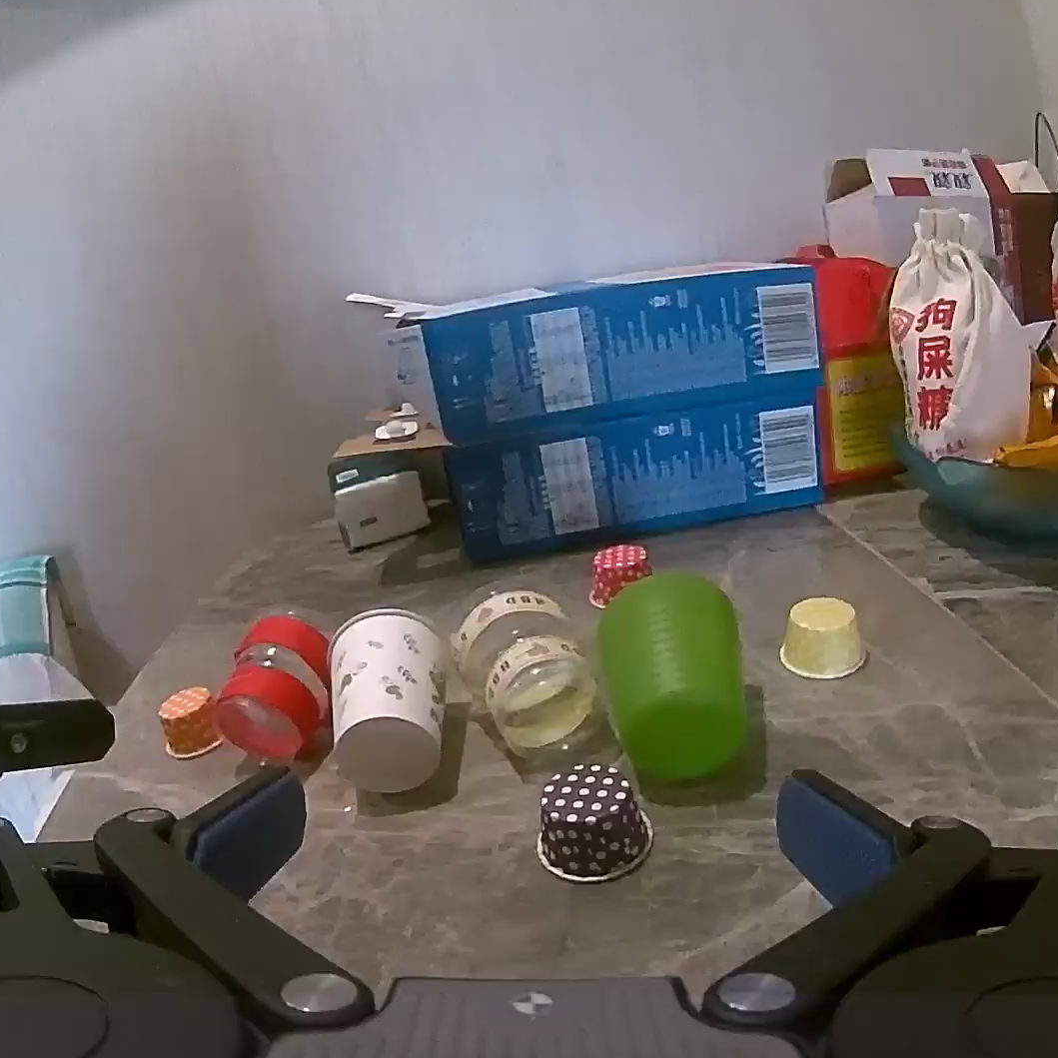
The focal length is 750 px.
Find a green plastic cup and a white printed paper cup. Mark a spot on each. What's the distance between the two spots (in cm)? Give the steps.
Green plastic cup: at (672, 676), depth: about 32.0 cm
White printed paper cup: at (389, 700), depth: about 35.1 cm
Difference across the image: about 13.1 cm
Depth difference = 35.1 - 32.0 = 3.1 cm
Straight-line distance = sqrt(difference across the image^2 + depth difference^2) = sqrt(13.1^2 + 3.1^2) = 13.5 cm
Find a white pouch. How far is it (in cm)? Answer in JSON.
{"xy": [957, 330], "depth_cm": 44.1}
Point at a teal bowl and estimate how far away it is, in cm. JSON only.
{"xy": [1041, 495], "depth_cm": 40.6}
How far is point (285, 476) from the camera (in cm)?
82.7
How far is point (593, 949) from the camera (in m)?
0.260
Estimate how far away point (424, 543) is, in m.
0.703
